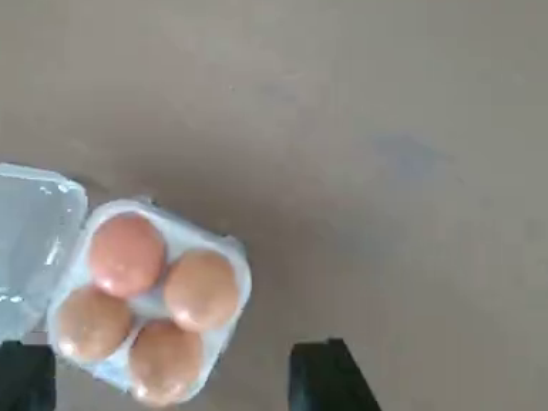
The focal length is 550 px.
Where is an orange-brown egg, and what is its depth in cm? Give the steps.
Position in the image: (167, 351)
Edges: (144, 403), (180, 330)
Span in pixels = sqrt((180 - 144)^2 + (403 - 330)^2) = 81 px
Real span ≈ 4.3 cm
Depth = focal length * real span / span in pixels = 550 * 4.3 / 81 = 29.2 cm
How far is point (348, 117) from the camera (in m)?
0.329
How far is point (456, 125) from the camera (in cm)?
32.5
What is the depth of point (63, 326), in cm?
29.7
